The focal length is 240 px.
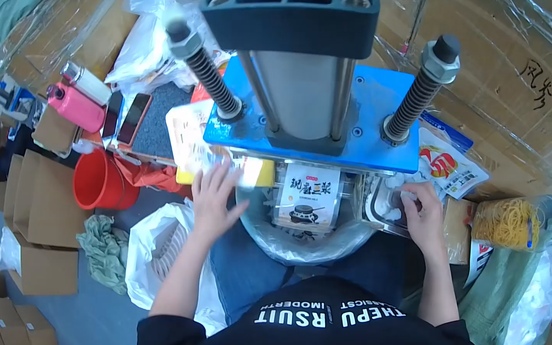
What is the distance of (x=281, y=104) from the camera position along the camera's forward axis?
0.17 m

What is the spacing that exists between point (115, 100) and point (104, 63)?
0.551 ft

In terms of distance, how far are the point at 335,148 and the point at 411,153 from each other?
0.279 feet

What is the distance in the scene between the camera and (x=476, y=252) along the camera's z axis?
1.058 feet

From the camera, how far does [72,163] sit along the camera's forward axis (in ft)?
3.56

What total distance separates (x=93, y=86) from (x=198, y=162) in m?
0.48

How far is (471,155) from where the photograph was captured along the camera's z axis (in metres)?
0.27

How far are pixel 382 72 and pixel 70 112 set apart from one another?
77.7 centimetres

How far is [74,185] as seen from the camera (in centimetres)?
103.2

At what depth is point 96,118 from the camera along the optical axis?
583 mm

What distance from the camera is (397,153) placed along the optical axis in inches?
8.48

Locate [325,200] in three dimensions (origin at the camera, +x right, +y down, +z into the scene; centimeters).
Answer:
(8.4, 4.9, 39.8)

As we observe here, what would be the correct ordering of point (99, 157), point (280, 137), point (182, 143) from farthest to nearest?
point (99, 157) > point (182, 143) > point (280, 137)

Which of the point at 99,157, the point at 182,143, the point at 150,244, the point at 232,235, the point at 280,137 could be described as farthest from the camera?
the point at 99,157

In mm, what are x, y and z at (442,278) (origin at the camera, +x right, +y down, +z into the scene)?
(266, 180, 287)

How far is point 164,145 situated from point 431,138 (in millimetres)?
561

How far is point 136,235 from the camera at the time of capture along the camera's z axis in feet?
2.52

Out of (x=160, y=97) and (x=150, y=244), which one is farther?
(x=150, y=244)

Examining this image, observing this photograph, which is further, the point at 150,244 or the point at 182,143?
the point at 150,244

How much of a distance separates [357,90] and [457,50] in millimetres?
149

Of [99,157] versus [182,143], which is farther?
[99,157]

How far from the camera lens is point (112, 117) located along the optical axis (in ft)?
2.01

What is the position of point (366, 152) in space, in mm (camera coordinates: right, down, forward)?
(88, -18, 220)
